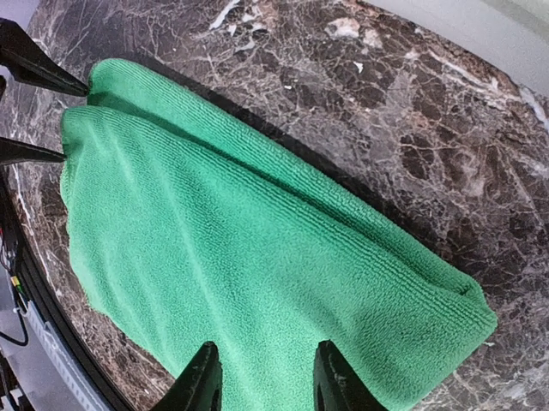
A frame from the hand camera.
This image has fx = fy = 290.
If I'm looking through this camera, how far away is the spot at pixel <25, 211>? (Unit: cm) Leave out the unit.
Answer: 28.2
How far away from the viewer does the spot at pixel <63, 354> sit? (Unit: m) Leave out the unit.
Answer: 0.256
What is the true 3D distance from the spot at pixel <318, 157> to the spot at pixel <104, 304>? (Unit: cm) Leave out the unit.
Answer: 17.5
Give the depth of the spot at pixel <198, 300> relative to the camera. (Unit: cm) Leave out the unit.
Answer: 14.5
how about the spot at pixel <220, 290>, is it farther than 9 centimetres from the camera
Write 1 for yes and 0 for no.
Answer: 1
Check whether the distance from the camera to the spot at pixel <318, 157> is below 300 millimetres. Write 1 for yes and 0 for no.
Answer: 1
